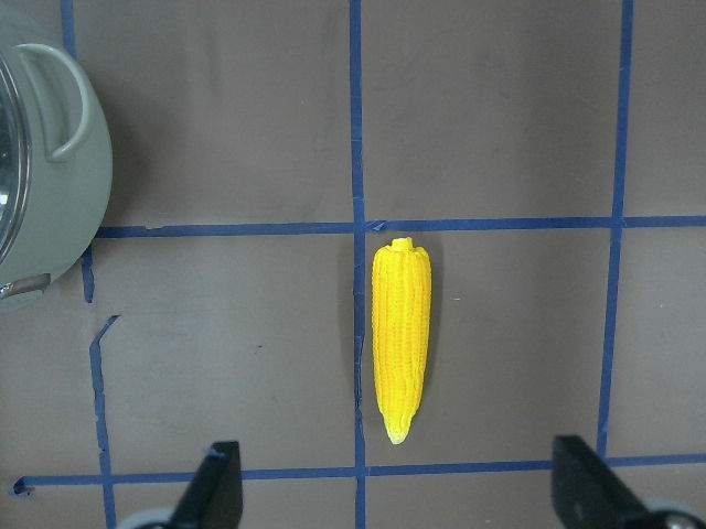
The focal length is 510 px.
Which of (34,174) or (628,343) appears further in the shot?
(628,343)

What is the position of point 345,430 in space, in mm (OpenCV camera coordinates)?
(-8, 158, 494)

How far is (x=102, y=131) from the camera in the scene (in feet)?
1.296

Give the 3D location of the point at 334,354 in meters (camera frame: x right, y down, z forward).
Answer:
(-0.018, 0.083, 0.482)

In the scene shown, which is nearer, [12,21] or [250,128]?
[12,21]

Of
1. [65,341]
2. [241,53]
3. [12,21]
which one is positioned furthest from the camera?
[65,341]

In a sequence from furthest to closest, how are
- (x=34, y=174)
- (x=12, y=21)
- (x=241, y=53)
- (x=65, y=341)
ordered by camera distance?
(x=65, y=341), (x=241, y=53), (x=12, y=21), (x=34, y=174)

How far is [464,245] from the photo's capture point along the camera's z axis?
1.539 feet

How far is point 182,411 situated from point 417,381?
22.4 cm

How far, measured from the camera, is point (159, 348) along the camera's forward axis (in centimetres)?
47.5

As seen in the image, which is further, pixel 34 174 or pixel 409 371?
pixel 409 371

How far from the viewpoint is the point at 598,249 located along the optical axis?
0.474 metres

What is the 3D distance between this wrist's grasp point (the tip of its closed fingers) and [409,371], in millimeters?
287

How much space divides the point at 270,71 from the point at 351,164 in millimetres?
105

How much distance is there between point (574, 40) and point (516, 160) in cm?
11.3

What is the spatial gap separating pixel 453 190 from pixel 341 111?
0.399ft

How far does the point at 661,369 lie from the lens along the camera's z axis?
1.621ft

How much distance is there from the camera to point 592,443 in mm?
504

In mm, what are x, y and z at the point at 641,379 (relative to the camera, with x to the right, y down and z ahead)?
(278, 110, 495)

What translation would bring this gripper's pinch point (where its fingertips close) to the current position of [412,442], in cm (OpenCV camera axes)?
(4.4, 11.4, 33.7)

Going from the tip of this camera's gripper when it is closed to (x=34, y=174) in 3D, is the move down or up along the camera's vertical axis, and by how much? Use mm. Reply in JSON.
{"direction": "up", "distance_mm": 116}

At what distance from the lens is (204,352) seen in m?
0.477

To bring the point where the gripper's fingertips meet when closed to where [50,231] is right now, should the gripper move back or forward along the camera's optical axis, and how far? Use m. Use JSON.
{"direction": "forward", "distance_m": 0.201}

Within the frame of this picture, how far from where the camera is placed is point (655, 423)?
0.503m

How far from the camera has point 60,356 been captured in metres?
0.473

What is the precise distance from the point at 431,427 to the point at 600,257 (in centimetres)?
22.6

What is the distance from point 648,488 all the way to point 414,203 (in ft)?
1.230
